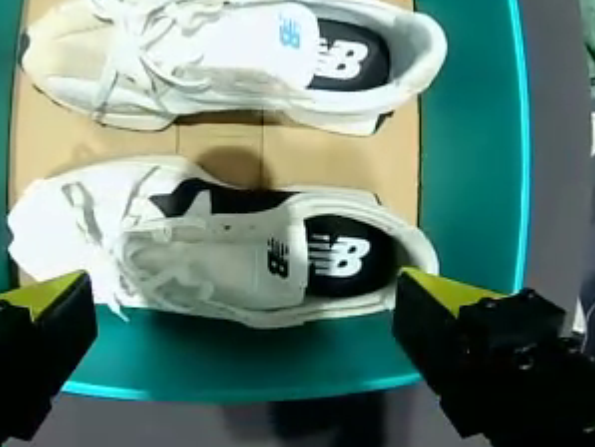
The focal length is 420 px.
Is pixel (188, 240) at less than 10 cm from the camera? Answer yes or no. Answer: No.
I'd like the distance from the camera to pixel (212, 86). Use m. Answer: Maybe 0.229 m.
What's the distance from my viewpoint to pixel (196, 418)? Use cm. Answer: The depth is 36.0 cm.
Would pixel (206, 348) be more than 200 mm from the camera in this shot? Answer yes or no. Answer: Yes.
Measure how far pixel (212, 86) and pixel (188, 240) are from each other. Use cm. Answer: Approximately 8.9 cm.
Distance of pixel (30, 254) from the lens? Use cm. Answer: About 25.3 cm from the camera.
